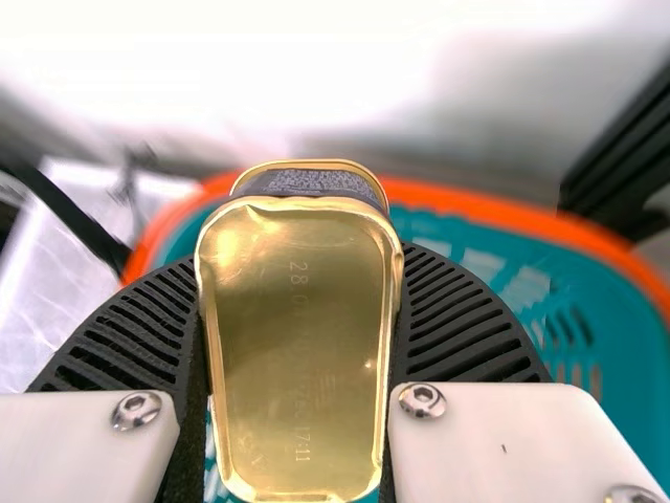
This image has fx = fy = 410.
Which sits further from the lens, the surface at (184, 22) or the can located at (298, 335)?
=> surface at (184, 22)
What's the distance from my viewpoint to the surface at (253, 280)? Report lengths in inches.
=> 3.8
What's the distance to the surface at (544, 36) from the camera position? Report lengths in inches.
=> 9.1
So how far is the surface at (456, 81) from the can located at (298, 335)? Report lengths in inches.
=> 9.7
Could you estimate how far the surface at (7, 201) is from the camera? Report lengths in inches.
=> 19.2
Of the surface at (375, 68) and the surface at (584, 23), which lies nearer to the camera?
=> surface at (584, 23)
